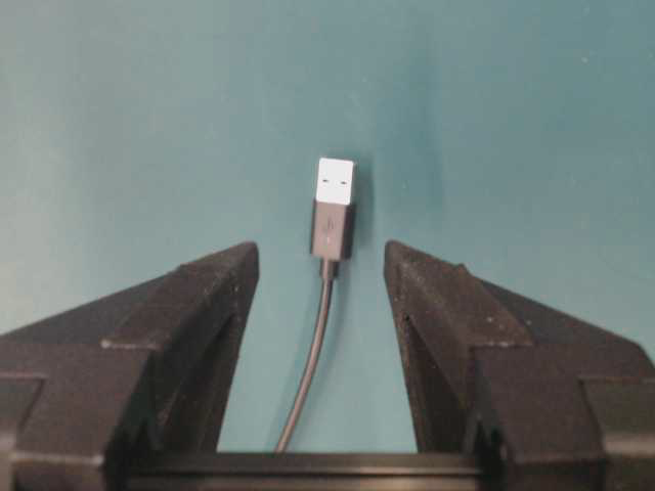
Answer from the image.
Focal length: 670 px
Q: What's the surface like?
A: A plain, smooth blue-green surface.
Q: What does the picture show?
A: A dark USB cable with a silver connector lies on a blue-green surface, with the gripper's two dark fingers reaching in from below.
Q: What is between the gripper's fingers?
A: A thin dark cable runs between the two fingers.
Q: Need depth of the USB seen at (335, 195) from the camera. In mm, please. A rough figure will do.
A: 209 mm
